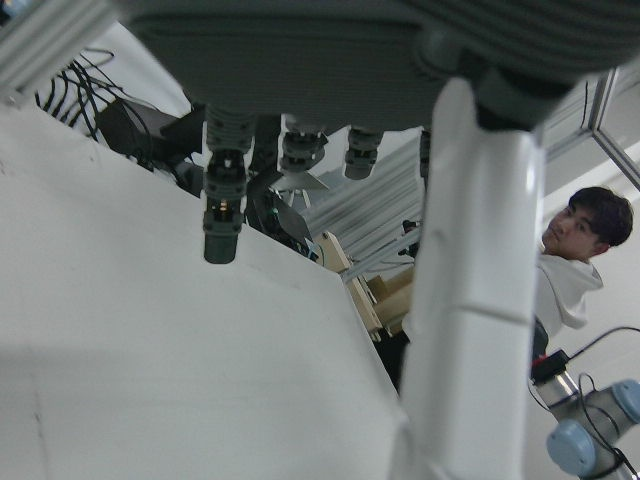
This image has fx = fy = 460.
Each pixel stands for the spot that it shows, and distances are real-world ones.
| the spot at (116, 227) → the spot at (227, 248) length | 46.0 cm. |
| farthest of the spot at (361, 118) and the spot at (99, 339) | The spot at (99, 339). |
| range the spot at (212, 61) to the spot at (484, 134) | 5.5 cm. |
